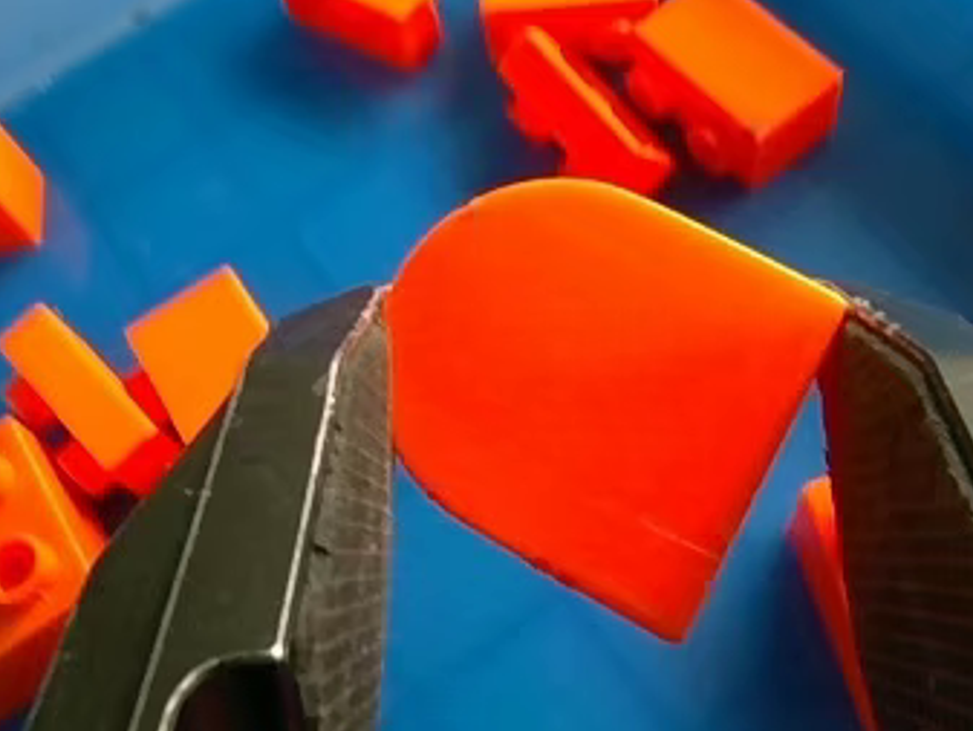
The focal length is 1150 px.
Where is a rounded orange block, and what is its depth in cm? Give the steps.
Position in the image: (607, 365)
Edges: (392, 286), (764, 472)
Size in pixels = sqrt((764 - 392)^2 + (472 - 286)^2) = 416 px
True size: about 3.6 cm
Distance from the camera = focal length * true size / size in pixels = 1150 * 3.6 / 416 = 10.0 cm
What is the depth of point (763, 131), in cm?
17.9
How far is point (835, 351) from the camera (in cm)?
9.6
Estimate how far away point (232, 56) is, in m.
0.22
